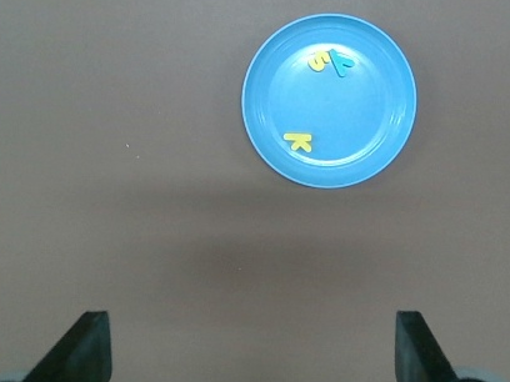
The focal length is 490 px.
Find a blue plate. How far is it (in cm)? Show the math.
Location: (329, 93)
Edge pixels: (329, 14), (329, 187)
Size in pixels = 187 − 14 = 173 px
Physical size ≈ 19.8 cm
Distance = focal length × physical size / size in pixels = 490 × 19.8 / 173 = 56.1 cm
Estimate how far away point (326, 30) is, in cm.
54.9
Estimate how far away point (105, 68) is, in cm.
56.2
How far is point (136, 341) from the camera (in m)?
0.604
